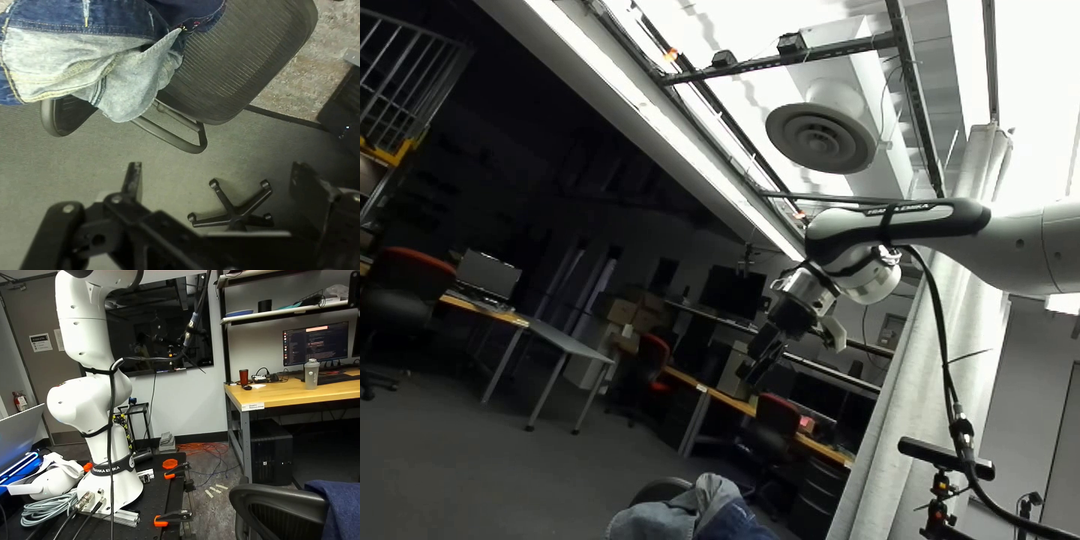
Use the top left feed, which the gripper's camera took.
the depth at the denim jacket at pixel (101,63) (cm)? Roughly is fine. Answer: Estimated at 34cm.
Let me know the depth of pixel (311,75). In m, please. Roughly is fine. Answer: Around 1.44m.
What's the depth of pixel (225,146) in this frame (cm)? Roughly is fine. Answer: The camera is 171cm from pixel (225,146).
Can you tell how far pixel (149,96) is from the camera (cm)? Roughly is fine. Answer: Close to 49cm.
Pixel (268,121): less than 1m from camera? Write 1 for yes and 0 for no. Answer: 0
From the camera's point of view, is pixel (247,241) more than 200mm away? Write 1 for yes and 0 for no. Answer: 0
